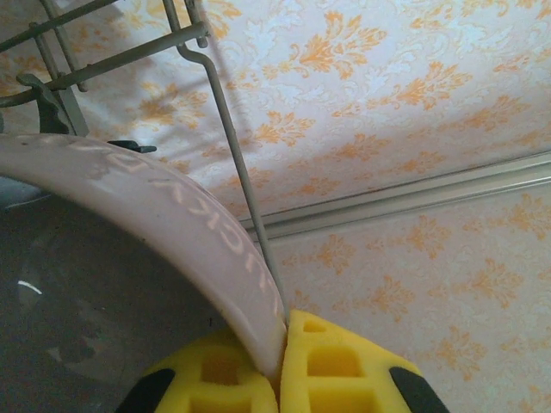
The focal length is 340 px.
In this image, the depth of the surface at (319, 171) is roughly 38 cm.
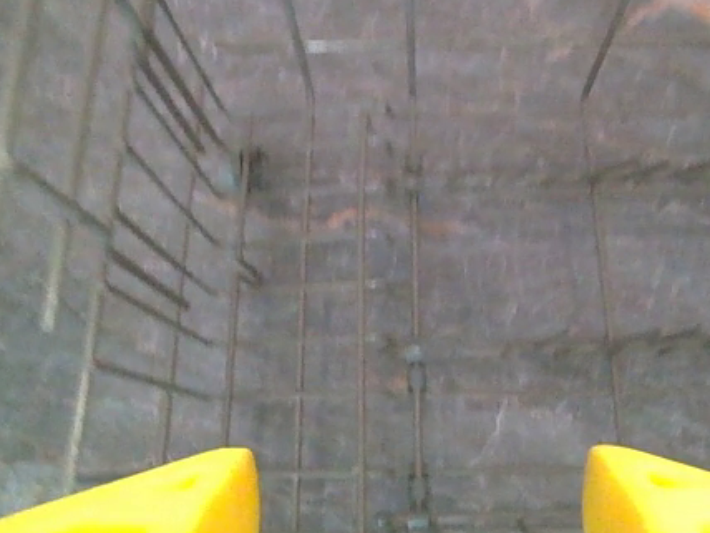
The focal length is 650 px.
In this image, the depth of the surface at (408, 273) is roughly 41 cm.
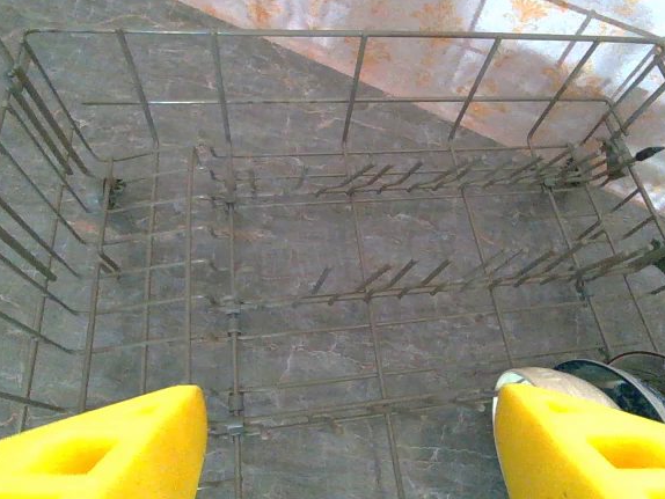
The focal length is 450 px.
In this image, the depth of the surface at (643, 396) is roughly 26 cm.
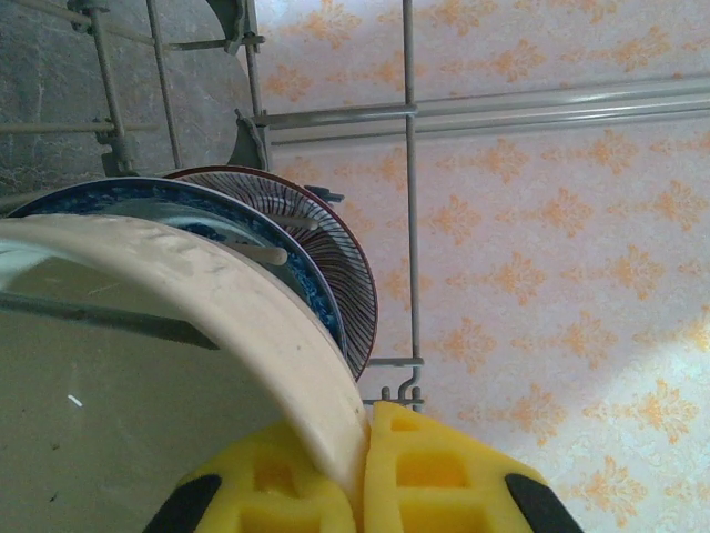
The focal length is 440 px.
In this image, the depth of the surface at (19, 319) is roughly 10 cm.
